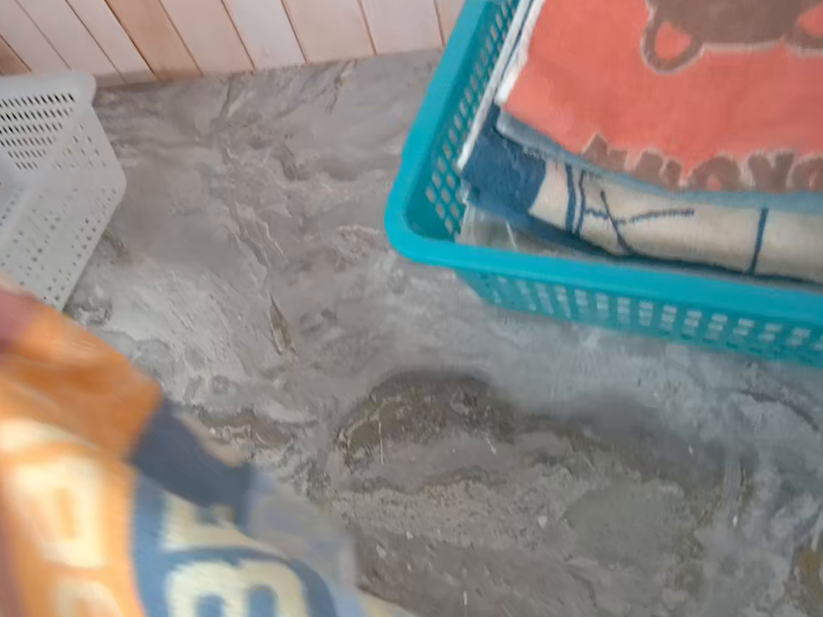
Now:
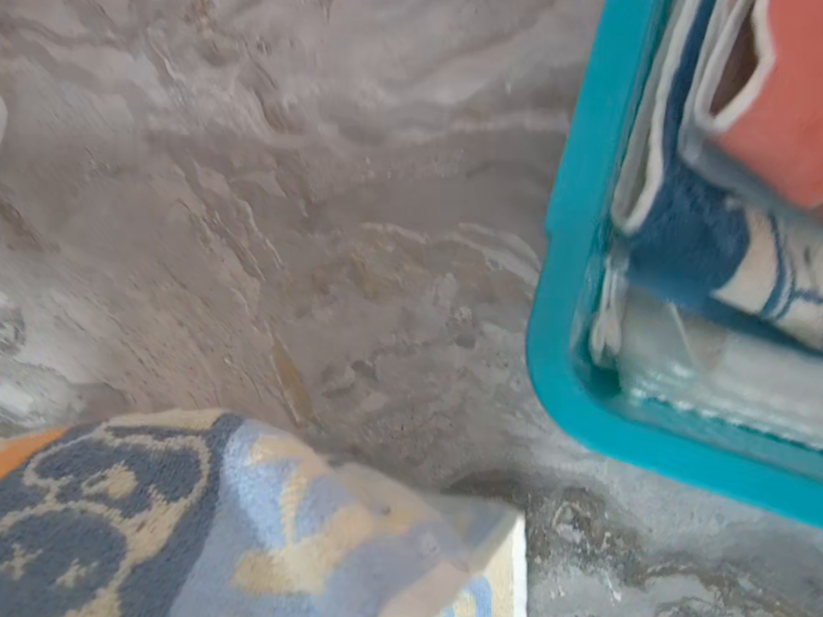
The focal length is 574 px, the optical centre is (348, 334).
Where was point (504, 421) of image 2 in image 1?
[420, 338]
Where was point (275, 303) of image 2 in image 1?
[274, 279]
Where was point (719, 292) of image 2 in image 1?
[533, 211]
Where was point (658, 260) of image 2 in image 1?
[489, 190]
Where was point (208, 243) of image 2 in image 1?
[237, 248]
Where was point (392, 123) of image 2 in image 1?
[363, 168]
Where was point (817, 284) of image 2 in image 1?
[610, 210]
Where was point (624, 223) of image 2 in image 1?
[457, 162]
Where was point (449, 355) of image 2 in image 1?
[386, 300]
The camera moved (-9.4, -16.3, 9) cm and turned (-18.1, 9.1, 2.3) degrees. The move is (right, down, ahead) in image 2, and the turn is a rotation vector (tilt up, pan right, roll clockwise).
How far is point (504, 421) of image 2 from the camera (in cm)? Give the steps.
Match in image 1: (420, 338)
Lens distortion: small
With the camera's turn undone = (420, 338) rotated by (18.1, -9.1, -2.3) degrees = (325, 150)
Parallax in y = 150 - 421 = -271 px
Pixels from centre = 150 - 334 = -184 px
Depth = (focal length × move down - pixels from centre × move ahead) / parallax = (574 × (-16.3) - (-184) × 9) / (-271) = (-9356.2 - (-1656)) / (-271) = -7700.2 / (-271) = 28.4 cm
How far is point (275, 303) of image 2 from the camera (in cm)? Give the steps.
Match in image 1: (274, 279)
Lens distortion: small
With the camera's turn undone = (274, 279) rotated by (18.1, -9.1, -2.3) degrees = (161, 83)
Parallax in y = 83 - 303 = -220 px
Pixels from centre = 83 - 334 = -251 px
Depth = (focal length × move down - pixels from centre × move ahead) / parallax = (574 × (-16.3) - (-251) × 9) / (-220) = (-9356.2 - (-2259)) / (-220) = -7097.2 / (-220) = 32.3 cm
